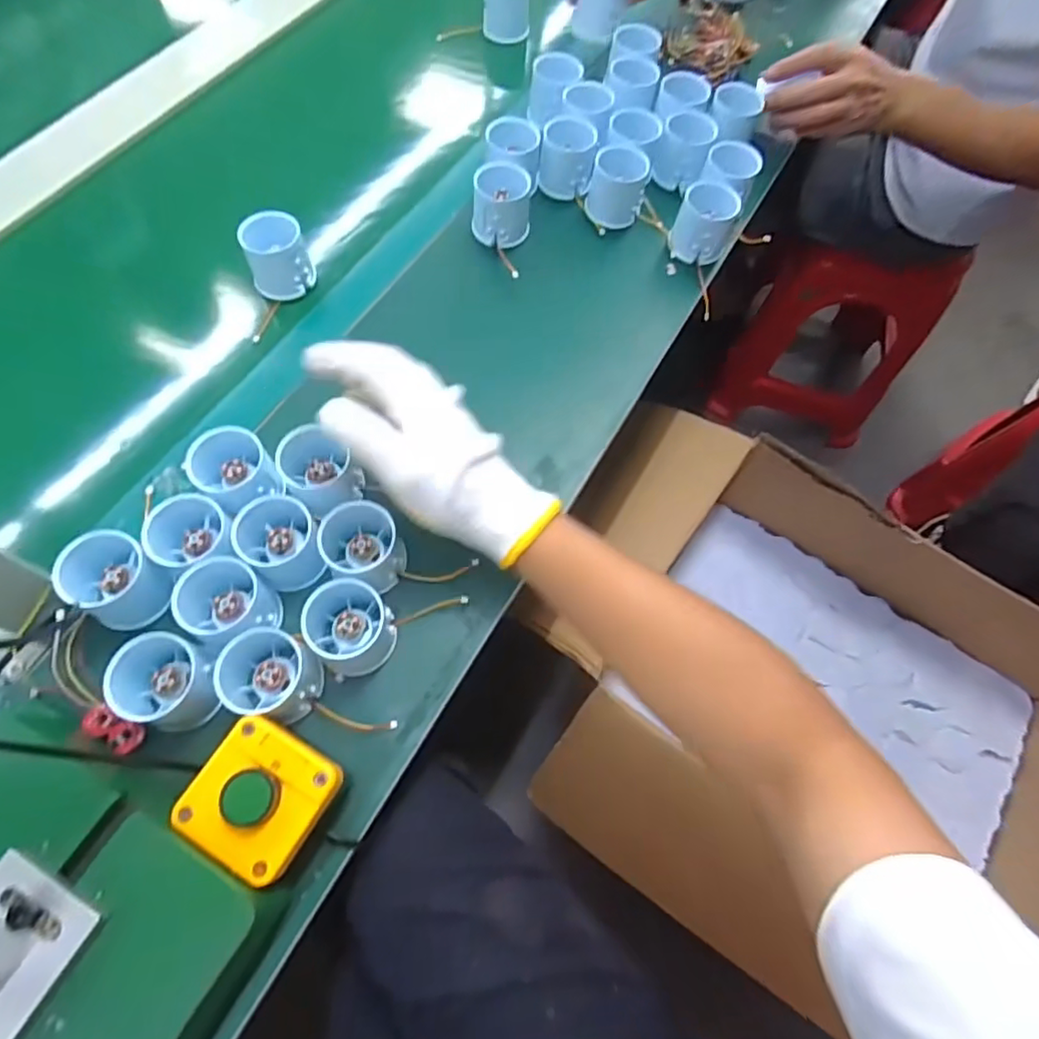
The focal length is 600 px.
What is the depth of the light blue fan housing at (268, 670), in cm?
38.4
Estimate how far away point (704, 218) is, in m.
0.545
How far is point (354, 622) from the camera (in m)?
0.377
